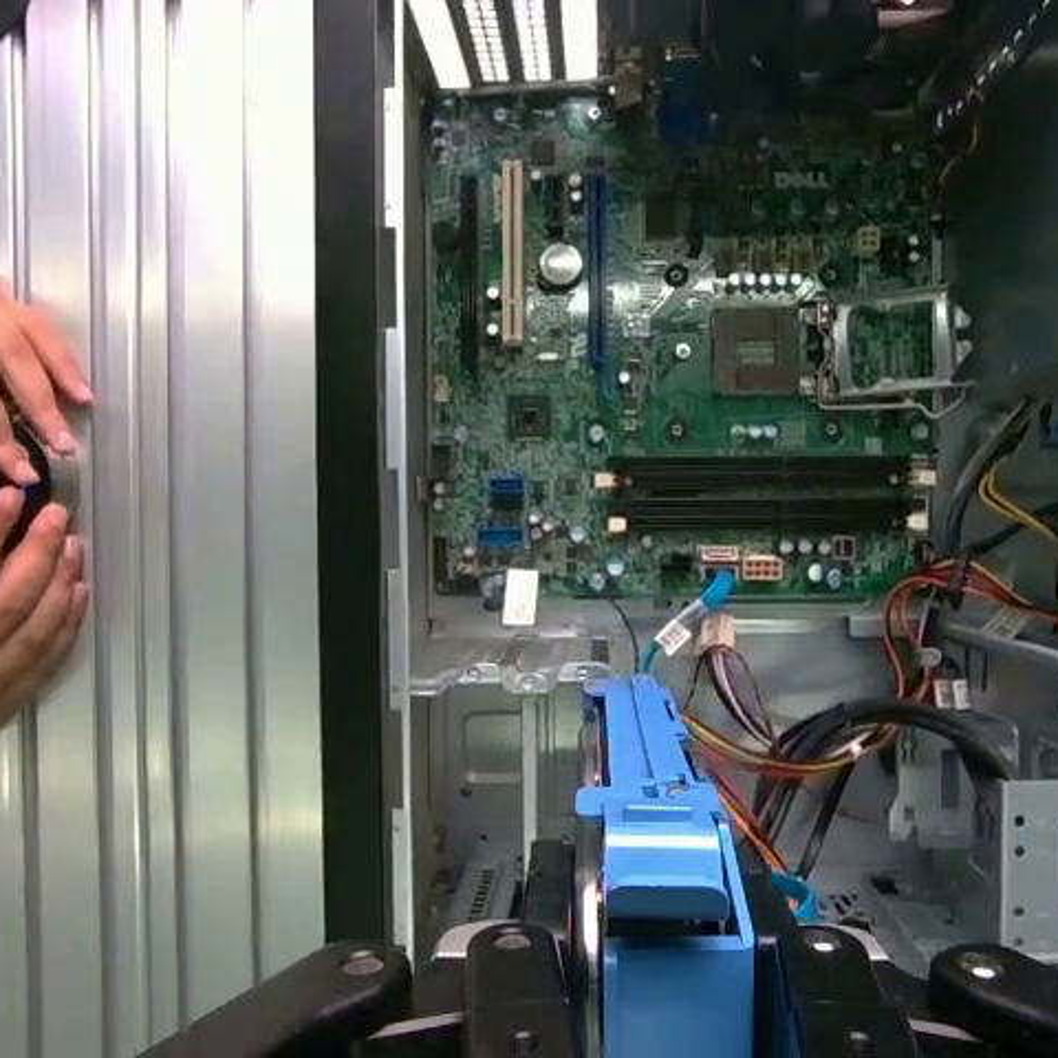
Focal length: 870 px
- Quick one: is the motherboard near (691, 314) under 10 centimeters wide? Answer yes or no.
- no
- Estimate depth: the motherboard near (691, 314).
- 42.4 centimeters
